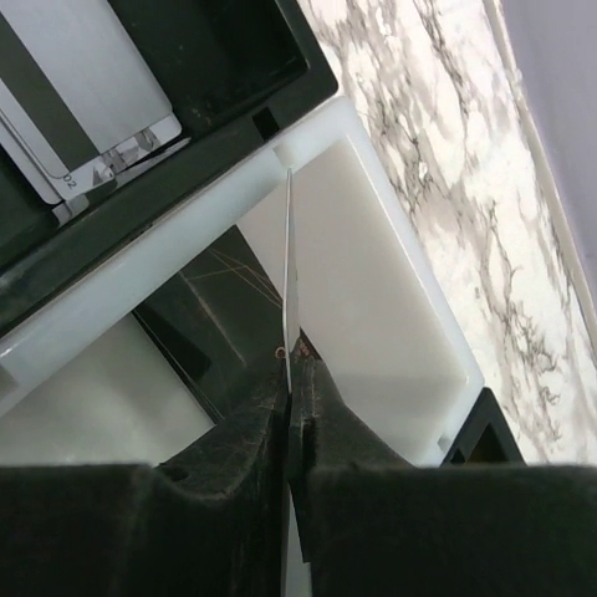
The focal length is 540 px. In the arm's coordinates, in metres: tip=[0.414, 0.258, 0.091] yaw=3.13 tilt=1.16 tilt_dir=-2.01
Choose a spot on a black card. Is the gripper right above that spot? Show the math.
Black card: pixel (208, 319)
Where the gripper would land: (174, 368)
Offset right in the picture ~ 0.012 m
Offset up in the picture ~ 0.018 m
Picture right, in the arm's axes = (cos(yaw), sin(yaw)) = (cos(3.13), sin(3.13)) = (-1.000, 0.012)
Picture up, in the arm's axes = (-sin(yaw), cos(yaw)) = (-0.012, -1.000)
Move = offset right * picture right + offset up * picture up = 0.012 * (-1.000, 0.012) + 0.018 * (-0.012, -1.000) = (-0.012, -0.018) m
Target = tip + move = (0.414, 0.258) + (-0.012, -0.018) = (0.402, 0.240) m
Length of the move = sqrt((-0.012)**2 + (-0.018)**2) = 0.022 m
Lined up (within 0.02 m)? 0.022 >= 0.02, so no
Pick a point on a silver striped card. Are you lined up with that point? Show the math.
Silver striped card: pixel (57, 93)
Where the gripper would land: (174, 368)
Offset right in the picture ~ -0.048 m
Offset up in the picture ~ 0.085 m
Picture right, in the arm's axes = (cos(yaw), sin(yaw)) = (cos(3.13), sin(3.13)) = (-1.000, 0.012)
Picture up, in the arm's axes = (-sin(yaw), cos(yaw)) = (-0.012, -1.000)
Move = offset right * picture right + offset up * picture up = -0.048 * (-1.000, 0.012) + 0.085 * (-0.012, -1.000) = (0.047, -0.086) m
Target = tip + move = (0.414, 0.258) + (0.047, -0.086) = (0.461, 0.172) m
Length of the move = sqrt(0.047**2 + (-0.086)**2) = 0.098 m
Lined up (within 0.02 m)? 0.098 >= 0.02, so no
